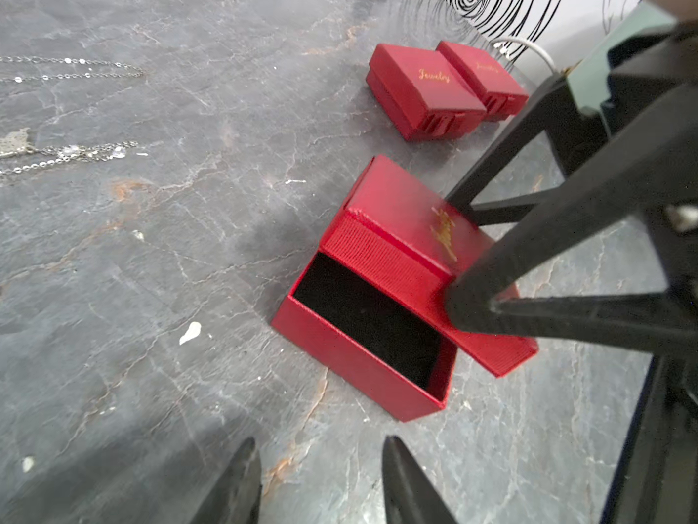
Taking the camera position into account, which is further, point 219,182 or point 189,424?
point 219,182

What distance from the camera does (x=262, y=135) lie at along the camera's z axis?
22.9 cm

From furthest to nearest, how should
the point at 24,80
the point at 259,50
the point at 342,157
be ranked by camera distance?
the point at 259,50, the point at 342,157, the point at 24,80

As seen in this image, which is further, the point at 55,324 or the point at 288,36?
the point at 288,36

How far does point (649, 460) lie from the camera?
0.231m

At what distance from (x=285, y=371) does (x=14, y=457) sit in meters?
0.098

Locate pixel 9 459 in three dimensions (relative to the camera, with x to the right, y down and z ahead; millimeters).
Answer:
(-112, 61, 99)

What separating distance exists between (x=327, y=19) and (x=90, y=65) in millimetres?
265

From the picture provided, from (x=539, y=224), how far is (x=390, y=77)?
251 millimetres

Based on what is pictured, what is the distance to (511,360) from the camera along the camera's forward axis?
0.433 feet

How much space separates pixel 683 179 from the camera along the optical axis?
76 millimetres

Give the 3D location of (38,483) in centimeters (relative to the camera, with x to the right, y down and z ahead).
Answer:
(-10.2, 6.8, 10.0)

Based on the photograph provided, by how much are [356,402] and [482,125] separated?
1.137 ft

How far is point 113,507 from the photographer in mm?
106

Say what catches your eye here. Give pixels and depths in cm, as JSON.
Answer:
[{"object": "open red jewelry box", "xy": [342, 350], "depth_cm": 14.9}]

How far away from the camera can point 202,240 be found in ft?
0.555

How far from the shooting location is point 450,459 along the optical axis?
0.170 meters

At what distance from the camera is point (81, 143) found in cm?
16.5
